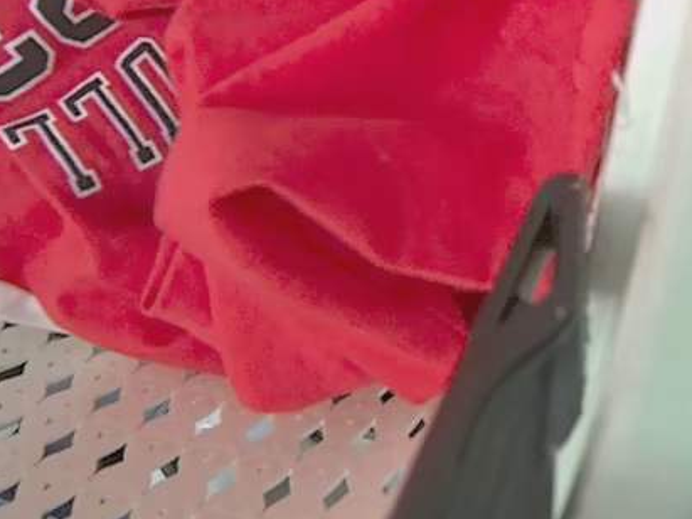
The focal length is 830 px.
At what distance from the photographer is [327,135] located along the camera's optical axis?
0.492ft

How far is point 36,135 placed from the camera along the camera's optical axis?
19.7 cm

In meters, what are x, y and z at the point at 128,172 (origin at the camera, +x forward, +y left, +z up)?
(0.197, 0.044, 0.019)

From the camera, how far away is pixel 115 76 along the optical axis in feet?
0.63

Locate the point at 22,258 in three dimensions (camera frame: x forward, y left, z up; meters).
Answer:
(0.213, 0.068, 0.002)

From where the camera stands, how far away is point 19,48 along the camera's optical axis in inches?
7.74

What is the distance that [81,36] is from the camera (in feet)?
0.64

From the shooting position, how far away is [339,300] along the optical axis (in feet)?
0.51

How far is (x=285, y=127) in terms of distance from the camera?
15.0cm

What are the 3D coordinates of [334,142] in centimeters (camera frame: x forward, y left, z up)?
(15.0, 0.2, 2.0)

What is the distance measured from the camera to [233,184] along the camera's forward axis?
0.15 meters

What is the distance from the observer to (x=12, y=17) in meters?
0.20
